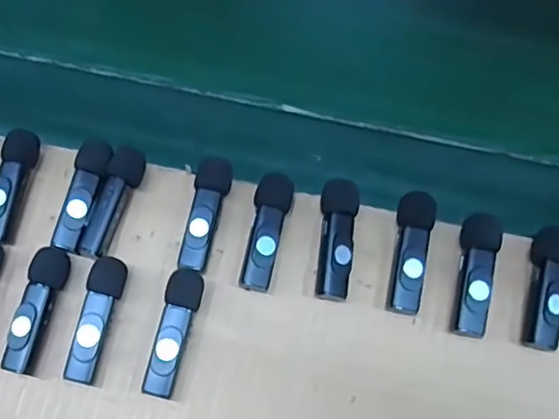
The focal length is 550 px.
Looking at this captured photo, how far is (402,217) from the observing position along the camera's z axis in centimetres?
30.5

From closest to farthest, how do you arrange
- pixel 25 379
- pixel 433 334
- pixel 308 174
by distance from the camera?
pixel 25 379 → pixel 433 334 → pixel 308 174

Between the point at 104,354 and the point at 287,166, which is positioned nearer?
the point at 104,354

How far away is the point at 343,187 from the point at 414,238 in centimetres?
4.6

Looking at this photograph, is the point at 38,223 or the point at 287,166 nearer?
the point at 38,223

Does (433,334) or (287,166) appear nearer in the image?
(433,334)

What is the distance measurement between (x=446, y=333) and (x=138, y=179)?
18.4 cm

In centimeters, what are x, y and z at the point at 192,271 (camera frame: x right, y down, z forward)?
(-4.5, 3.2, 28.1)

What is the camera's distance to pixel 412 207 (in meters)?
0.305

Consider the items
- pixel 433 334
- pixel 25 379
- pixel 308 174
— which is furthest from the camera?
pixel 308 174

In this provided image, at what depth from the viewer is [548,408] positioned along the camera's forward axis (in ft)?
0.920

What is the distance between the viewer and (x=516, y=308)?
30.1 cm

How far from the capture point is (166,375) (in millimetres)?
260

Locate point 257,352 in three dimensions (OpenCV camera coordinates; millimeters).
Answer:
(-12, 74, 282)

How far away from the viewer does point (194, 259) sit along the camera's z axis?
28.5 cm

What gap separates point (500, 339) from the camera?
29.4cm

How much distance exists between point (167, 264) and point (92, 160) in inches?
2.77

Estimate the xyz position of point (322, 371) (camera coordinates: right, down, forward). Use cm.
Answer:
(2.2, 8.3, 28.0)

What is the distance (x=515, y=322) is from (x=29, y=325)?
249mm

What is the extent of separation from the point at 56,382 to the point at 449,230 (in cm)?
22.5

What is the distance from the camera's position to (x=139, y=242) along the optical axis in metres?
0.297

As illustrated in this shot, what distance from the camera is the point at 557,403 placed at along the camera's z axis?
11.09 inches

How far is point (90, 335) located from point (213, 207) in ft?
0.300
